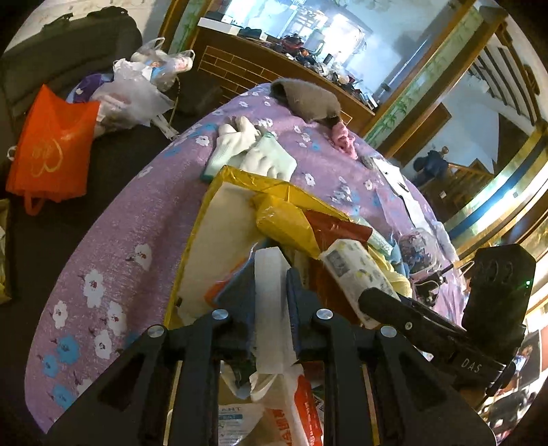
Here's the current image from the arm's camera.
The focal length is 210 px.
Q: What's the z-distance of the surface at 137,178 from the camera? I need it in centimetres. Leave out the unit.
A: 17.4
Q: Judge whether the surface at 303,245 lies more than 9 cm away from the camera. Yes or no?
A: Yes
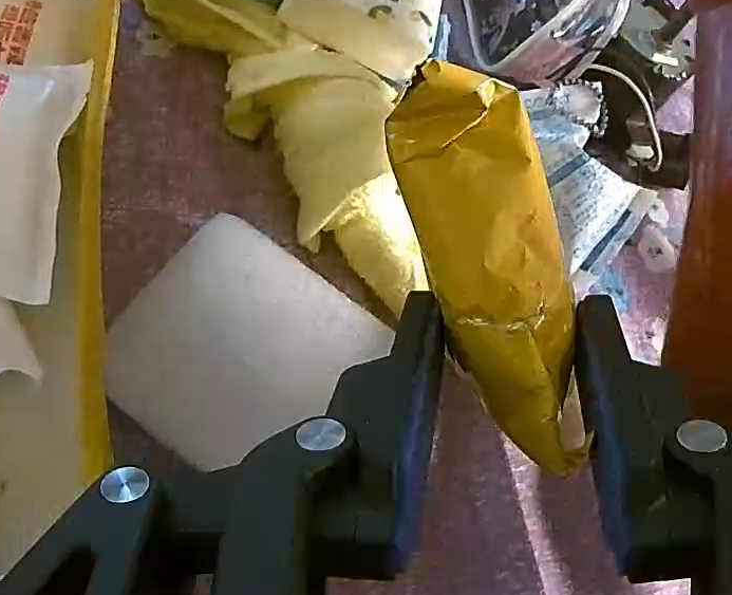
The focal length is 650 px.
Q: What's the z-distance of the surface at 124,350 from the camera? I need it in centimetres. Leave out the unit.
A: 16.9
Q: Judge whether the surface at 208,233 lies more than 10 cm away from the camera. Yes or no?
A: Yes
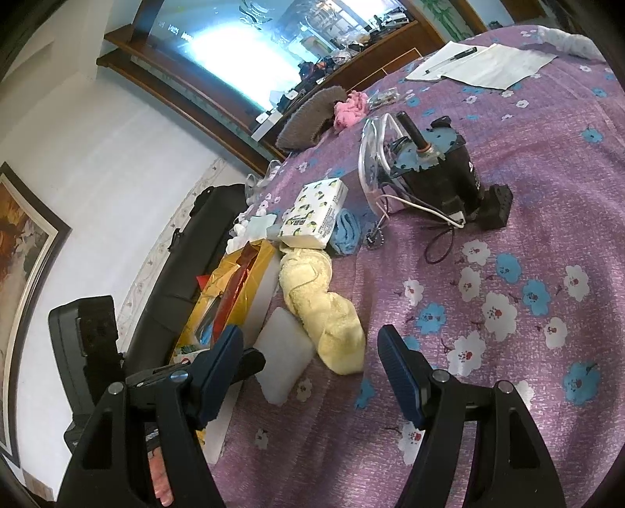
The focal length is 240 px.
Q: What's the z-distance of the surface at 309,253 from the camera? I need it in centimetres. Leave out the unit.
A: 22.1
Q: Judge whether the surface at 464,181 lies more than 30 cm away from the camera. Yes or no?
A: No
